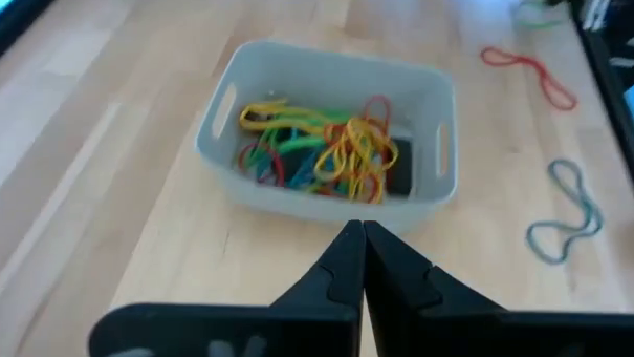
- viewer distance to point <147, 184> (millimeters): 317
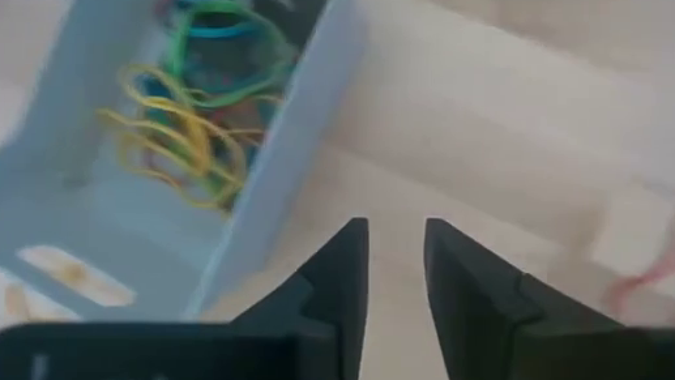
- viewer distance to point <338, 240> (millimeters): 90
